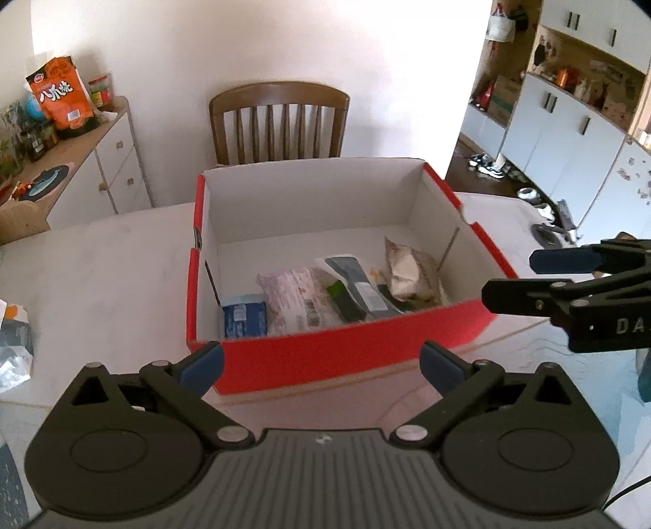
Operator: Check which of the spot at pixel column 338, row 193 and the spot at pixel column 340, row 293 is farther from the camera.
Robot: spot at pixel column 338, row 193
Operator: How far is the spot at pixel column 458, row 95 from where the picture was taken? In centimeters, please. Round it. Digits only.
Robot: 98
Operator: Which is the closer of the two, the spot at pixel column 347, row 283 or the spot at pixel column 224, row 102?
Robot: spot at pixel column 347, row 283
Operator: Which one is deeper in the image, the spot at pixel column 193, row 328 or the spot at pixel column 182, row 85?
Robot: spot at pixel column 182, row 85
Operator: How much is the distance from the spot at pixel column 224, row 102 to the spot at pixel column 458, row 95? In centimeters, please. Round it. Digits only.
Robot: 88
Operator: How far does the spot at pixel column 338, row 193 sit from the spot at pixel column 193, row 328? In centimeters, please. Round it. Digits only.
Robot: 24
